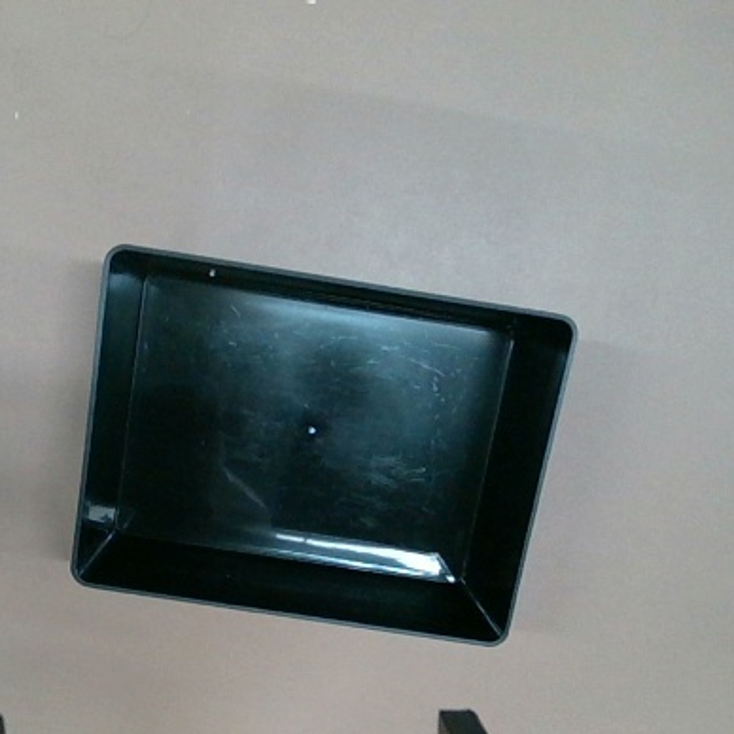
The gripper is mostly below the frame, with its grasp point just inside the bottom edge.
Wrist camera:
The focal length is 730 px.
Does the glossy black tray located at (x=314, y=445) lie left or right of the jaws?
right
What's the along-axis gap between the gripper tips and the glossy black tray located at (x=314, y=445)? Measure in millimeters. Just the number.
446
